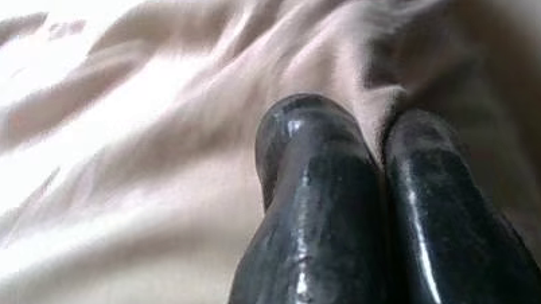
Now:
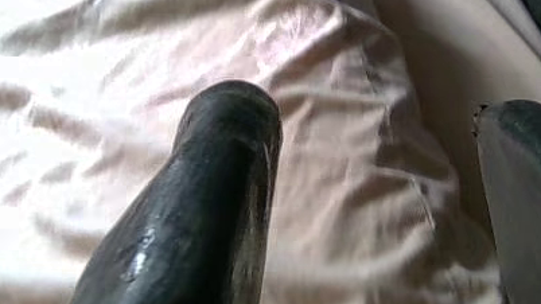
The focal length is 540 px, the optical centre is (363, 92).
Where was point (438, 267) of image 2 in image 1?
hidden
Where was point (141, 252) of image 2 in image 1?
on the gripper
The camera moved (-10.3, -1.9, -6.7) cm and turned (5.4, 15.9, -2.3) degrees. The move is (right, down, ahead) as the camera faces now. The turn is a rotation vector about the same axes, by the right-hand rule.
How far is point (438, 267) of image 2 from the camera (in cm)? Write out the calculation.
Same point in image 1: hidden, so can't triangulate
Estimated depth ≈ 24.6 cm
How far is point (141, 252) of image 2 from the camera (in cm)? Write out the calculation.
Same point in image 1: it moves with the camera, so can't triangulate
Estimated depth ≈ 5.8 cm
